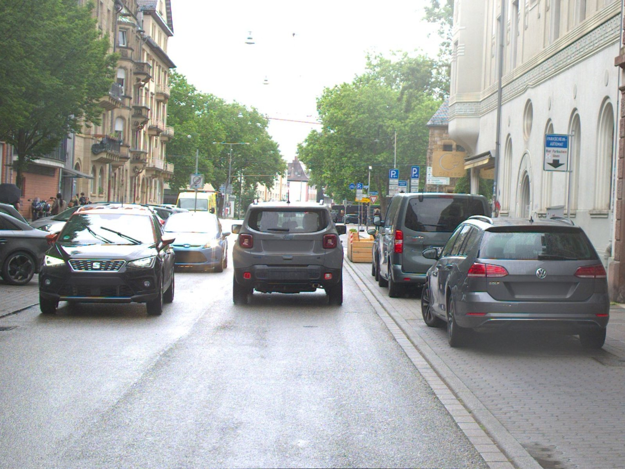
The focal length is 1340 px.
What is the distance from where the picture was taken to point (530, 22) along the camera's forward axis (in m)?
36.0

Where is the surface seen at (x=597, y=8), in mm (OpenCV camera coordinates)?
(6060, -4776, 28379)

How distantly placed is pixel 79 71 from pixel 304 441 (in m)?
36.4

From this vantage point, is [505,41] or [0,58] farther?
[505,41]

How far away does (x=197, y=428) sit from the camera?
9418mm

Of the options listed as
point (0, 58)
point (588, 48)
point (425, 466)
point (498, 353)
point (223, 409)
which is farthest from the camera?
point (0, 58)

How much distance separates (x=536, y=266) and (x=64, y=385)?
17.3 feet

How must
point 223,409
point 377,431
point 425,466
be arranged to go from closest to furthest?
point 425,466 → point 377,431 → point 223,409

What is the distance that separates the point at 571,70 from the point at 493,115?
13.1m

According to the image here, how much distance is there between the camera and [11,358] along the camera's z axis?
13.5 m

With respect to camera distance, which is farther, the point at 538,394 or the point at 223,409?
the point at 538,394

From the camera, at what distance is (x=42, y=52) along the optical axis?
41526 mm

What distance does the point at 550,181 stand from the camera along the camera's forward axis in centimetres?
3186

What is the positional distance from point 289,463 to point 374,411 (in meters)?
2.32

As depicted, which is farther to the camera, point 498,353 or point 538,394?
point 498,353

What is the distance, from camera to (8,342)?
15039 millimetres

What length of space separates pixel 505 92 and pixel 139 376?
2935cm

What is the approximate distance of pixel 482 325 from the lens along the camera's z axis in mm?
14263

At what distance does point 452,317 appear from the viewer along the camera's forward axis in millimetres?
15915

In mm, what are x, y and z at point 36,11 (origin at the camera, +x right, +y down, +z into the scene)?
(-7059, -5678, 34361)

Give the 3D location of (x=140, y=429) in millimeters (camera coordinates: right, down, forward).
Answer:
(-1195, 1345, 9320)

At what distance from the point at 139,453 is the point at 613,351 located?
7.91m

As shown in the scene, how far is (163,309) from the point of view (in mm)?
19533
